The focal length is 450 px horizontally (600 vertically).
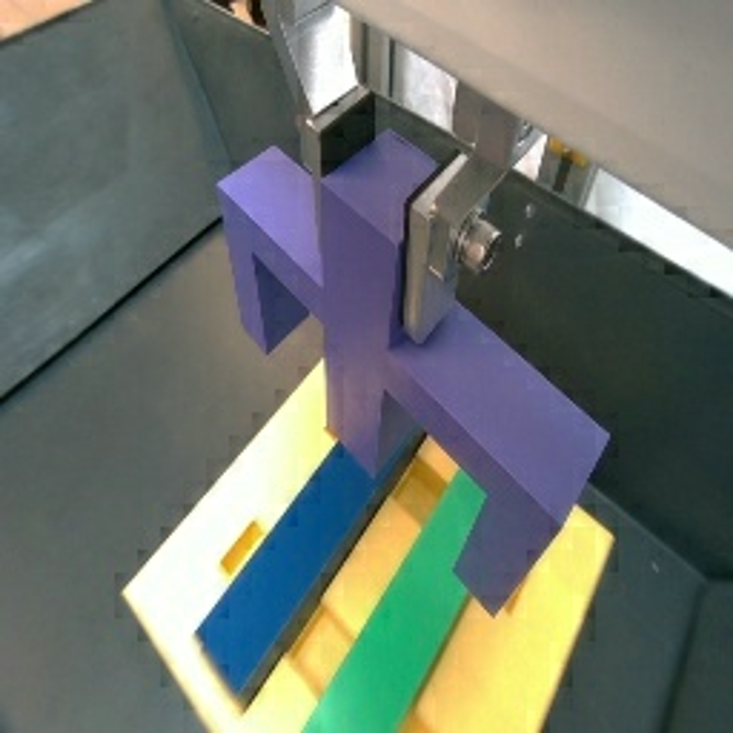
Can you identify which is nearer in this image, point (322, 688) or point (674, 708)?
point (322, 688)

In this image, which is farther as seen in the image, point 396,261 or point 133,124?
point 133,124

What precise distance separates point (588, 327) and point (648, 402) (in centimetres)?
5.8

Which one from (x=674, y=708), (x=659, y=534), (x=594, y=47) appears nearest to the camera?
(x=594, y=47)

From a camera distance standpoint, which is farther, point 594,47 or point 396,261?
point 396,261

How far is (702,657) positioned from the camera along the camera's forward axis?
30.6cm

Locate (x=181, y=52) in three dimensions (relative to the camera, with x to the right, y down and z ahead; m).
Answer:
(-0.203, -0.270, 0.508)

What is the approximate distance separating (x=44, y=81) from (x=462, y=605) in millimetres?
524

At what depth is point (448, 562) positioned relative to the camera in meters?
0.268

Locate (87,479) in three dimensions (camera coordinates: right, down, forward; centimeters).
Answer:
(-23.1, 7.3, 37.7)

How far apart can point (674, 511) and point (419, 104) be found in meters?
0.374

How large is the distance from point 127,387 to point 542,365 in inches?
14.78

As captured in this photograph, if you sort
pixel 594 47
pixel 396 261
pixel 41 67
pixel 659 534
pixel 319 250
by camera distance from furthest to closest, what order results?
1. pixel 41 67
2. pixel 659 534
3. pixel 319 250
4. pixel 396 261
5. pixel 594 47

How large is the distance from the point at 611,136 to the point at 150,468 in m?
0.394

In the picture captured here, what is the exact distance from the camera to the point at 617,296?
1.026ft

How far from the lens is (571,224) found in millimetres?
317

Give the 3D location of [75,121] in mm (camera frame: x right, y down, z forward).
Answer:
(-289, -188, 453)

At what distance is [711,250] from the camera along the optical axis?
307 millimetres

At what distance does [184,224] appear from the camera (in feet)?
1.652

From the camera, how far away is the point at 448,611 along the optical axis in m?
0.254

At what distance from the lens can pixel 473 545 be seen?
16.5 centimetres

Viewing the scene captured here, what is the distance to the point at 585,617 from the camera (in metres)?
0.329

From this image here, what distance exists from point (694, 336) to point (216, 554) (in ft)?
1.088
